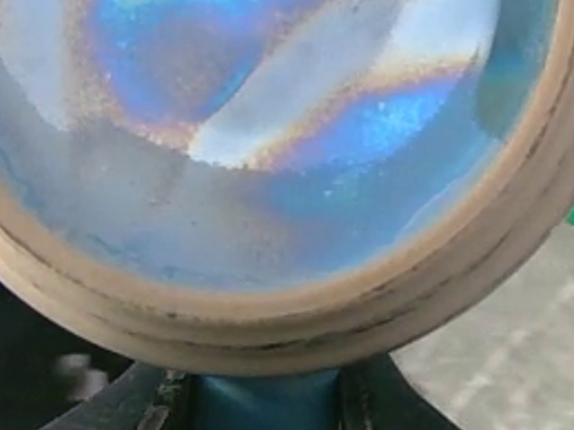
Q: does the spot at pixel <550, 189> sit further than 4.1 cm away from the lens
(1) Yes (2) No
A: 1
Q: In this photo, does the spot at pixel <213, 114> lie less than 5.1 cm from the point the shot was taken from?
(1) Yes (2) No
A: 2
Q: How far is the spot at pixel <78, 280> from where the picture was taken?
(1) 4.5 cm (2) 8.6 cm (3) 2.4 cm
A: 2
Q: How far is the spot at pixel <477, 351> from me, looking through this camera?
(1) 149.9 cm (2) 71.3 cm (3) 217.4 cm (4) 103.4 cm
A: 2
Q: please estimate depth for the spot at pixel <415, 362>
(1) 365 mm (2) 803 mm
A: 2
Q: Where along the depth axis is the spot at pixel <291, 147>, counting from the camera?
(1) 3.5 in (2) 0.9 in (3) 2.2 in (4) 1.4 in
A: 1
